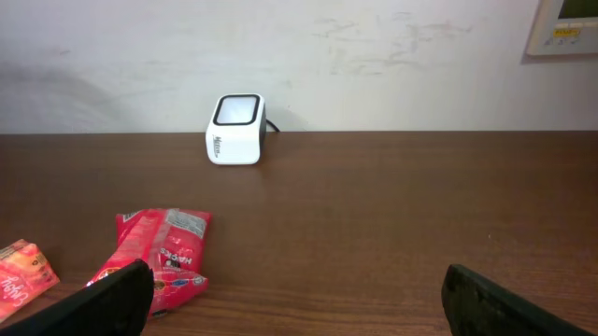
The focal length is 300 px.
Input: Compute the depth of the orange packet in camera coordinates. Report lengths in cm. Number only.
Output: 28.3
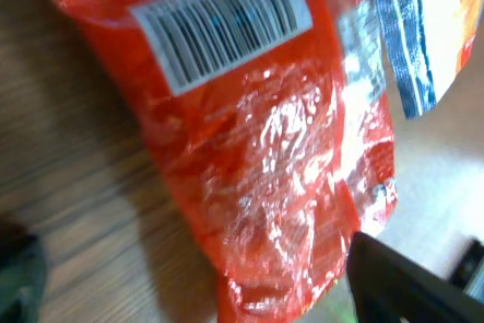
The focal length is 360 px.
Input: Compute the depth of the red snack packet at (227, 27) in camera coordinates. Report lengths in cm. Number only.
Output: 8.3
